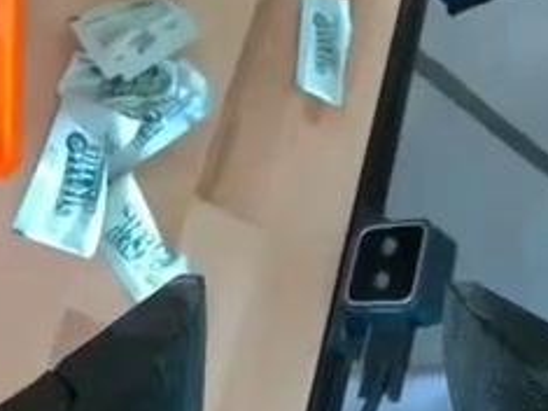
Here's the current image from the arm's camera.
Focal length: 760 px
How far does the spot at pixel (497,230) lie from the point of view of this shot?
A: 115.7 cm
B: 188.8 cm
Answer: B: 188.8 cm
Is it more than 65 cm from the camera to the spot at pixel (360,351)?
A: Yes
B: No
Answer: B: No
The spot at pixel (85,367) nearer to the lens than the spot at pixel (43,94)?
A: No
B: Yes
Answer: B: Yes
From where the camera stands, is the spot at pixel (334,227) or the spot at pixel (542,127) closer?
A: the spot at pixel (334,227)
B: the spot at pixel (542,127)
Answer: A: the spot at pixel (334,227)
Estimate the true distance between the spot at pixel (43,94) and the spot at pixel (360,351).
A: 93.8 cm
B: 43.4 cm
C: 9.3 cm
D: 20.1 cm
Answer: D: 20.1 cm
Give me the range from the camera to the spot at pixel (437,325).
A: 23.4 cm
B: 36.8 cm
Answer: B: 36.8 cm
